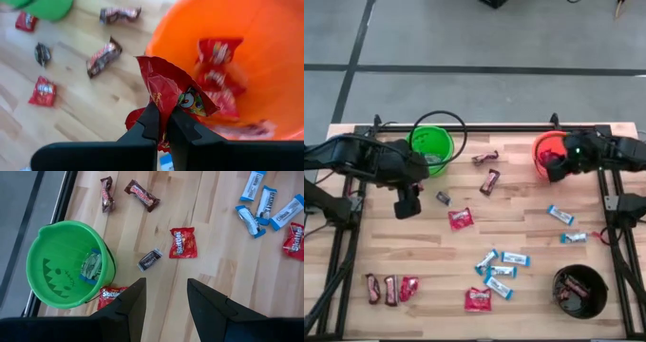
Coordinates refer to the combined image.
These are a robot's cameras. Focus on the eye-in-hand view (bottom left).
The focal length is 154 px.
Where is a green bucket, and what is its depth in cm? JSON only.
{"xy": [52, 247], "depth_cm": 33.4}
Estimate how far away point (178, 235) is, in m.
0.38
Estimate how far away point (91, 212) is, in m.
0.44
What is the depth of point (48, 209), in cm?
142.2
